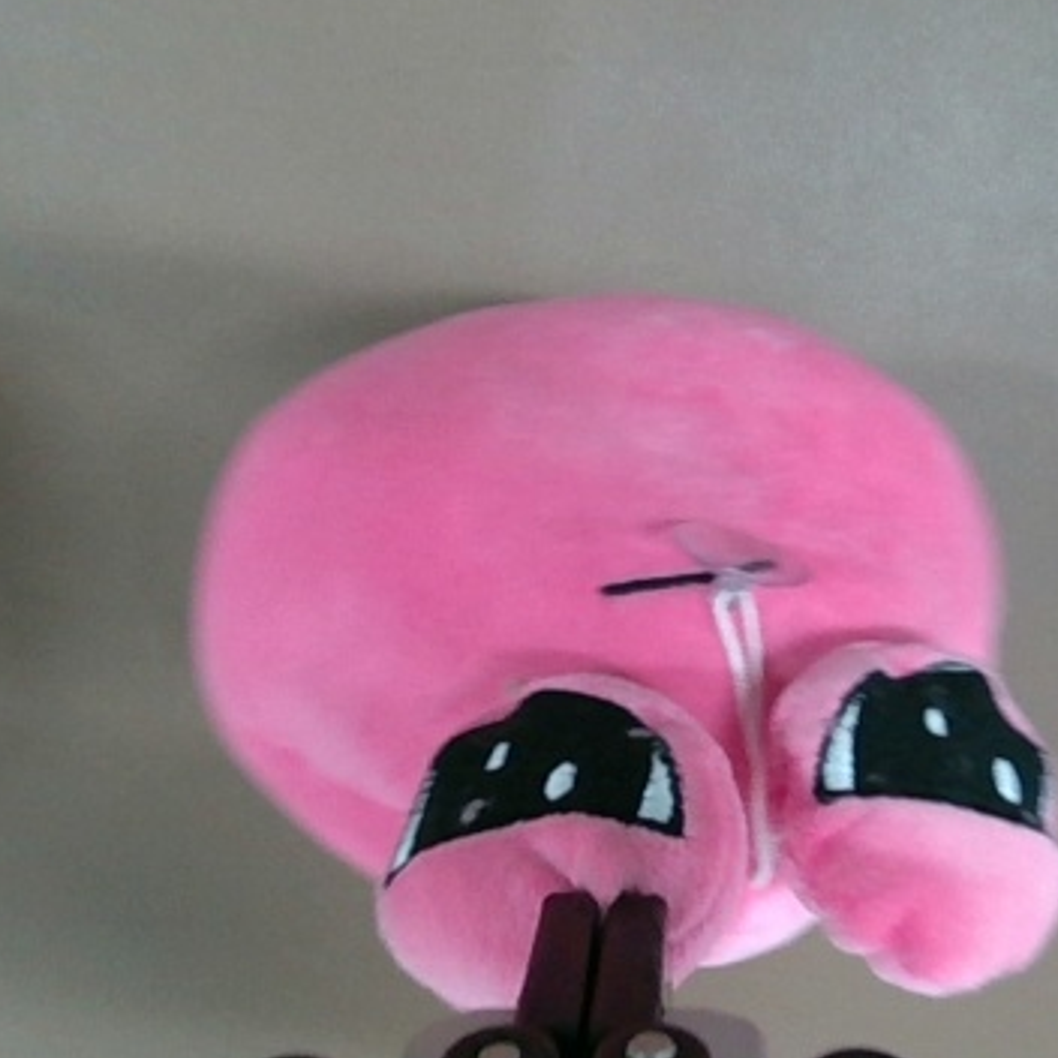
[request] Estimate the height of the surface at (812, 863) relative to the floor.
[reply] 0.238 metres
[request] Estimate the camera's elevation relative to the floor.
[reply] 0.398 metres
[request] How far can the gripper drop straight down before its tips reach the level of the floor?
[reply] 0.255 metres
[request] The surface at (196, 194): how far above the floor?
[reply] 0.000 metres
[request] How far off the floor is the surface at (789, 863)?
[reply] 0.236 metres
